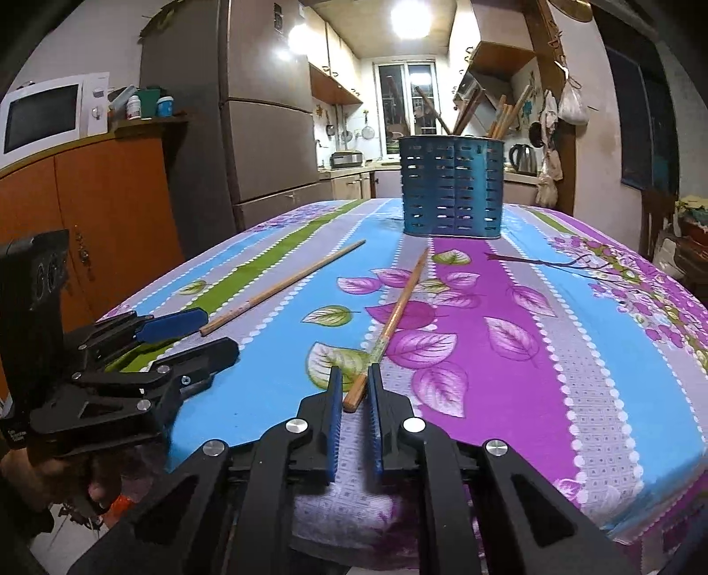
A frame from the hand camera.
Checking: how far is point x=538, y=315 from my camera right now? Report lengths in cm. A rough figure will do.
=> 17 centimetres.
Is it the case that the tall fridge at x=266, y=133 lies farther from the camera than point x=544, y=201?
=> No.
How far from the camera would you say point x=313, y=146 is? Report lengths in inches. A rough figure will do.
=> 43 inches.
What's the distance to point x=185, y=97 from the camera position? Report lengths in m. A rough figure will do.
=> 0.62 metres.
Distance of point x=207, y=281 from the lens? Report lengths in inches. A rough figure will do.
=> 11 inches.
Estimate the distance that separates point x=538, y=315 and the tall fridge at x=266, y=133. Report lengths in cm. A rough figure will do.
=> 96 centimetres.
